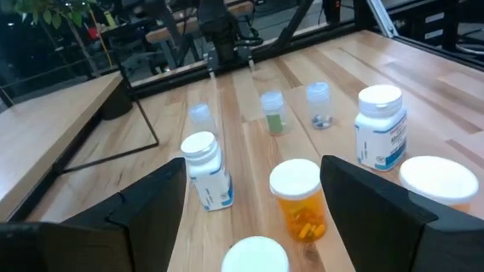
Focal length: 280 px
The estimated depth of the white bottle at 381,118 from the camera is 27 cm.
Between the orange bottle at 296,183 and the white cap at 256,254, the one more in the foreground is the white cap.
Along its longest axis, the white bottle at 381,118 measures 9 cm.
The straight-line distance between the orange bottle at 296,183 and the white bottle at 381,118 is 12 cm.
